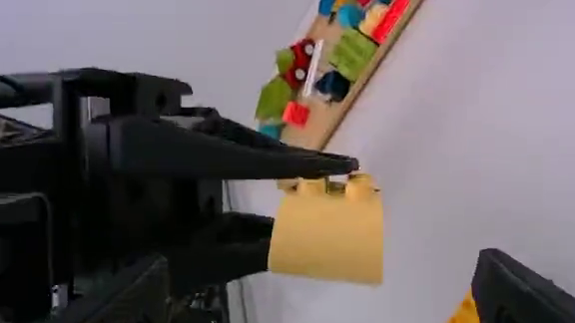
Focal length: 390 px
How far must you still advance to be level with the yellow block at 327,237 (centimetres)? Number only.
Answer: 1.7
